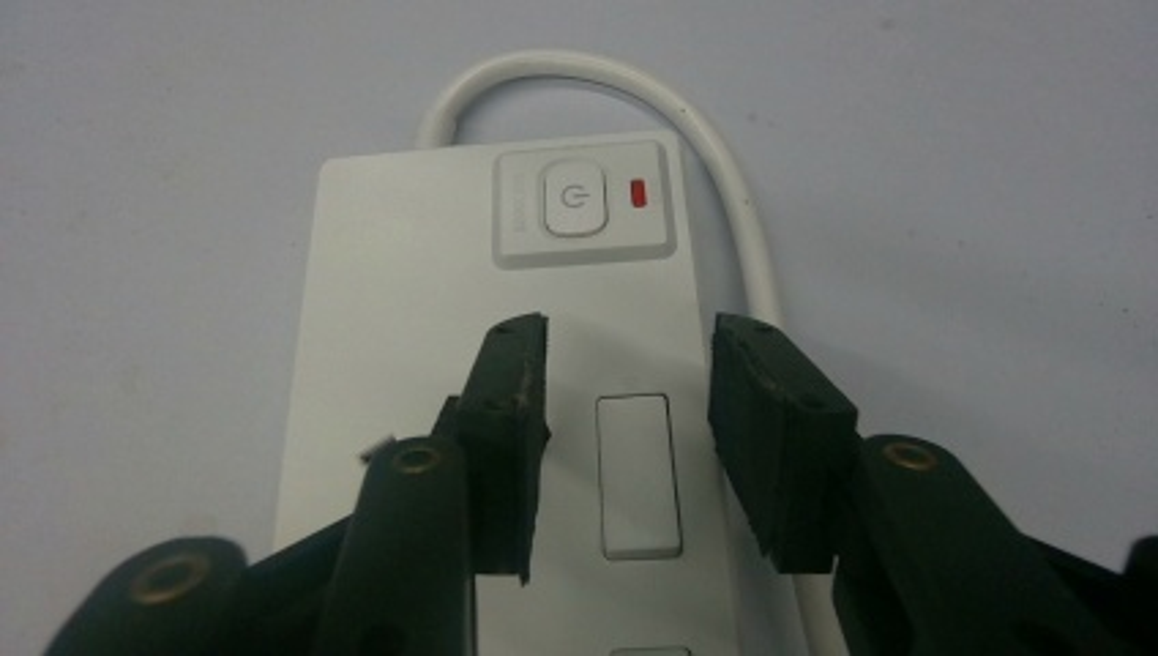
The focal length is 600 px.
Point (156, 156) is 0 millimeters above the table.
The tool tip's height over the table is 31 millimeters.
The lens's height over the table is 140 millimeters.
